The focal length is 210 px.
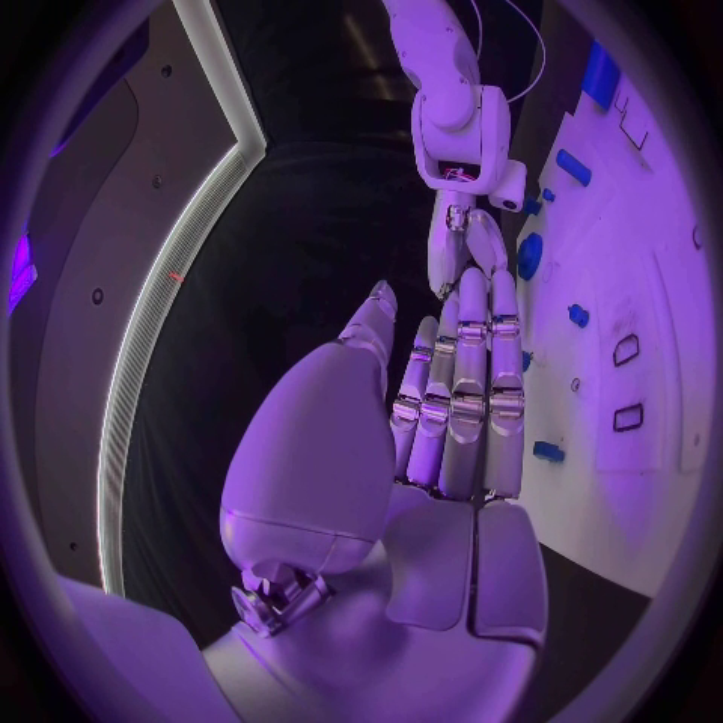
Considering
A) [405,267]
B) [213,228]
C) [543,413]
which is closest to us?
[543,413]

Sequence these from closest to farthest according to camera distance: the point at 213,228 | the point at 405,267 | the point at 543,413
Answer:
the point at 543,413, the point at 405,267, the point at 213,228

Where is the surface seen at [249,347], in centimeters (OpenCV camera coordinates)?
(-43.9, -4.5, 69.8)

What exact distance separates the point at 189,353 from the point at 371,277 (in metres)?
0.85

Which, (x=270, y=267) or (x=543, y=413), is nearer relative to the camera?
(x=543, y=413)

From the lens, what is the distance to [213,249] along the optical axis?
0.82 meters

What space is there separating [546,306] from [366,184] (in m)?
0.83

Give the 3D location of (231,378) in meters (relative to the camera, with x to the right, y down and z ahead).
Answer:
(-0.517, 0.051, 0.687)

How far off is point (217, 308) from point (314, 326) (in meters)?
0.49

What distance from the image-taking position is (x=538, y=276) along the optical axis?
0.22m

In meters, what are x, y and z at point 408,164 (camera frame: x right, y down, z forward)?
(0.198, -0.727, 0.765)

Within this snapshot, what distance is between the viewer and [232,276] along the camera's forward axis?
0.77m

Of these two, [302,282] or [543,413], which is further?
[302,282]

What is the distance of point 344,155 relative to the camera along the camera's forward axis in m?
0.81

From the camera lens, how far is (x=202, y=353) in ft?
2.37

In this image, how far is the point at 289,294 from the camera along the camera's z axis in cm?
71.2

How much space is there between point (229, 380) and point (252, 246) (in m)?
0.48

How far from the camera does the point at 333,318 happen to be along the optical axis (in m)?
0.68

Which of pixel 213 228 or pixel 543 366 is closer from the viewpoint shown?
pixel 543 366

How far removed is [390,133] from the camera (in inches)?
32.11

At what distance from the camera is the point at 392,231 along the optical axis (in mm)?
710

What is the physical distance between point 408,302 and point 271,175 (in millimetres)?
941

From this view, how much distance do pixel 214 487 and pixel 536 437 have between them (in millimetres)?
971
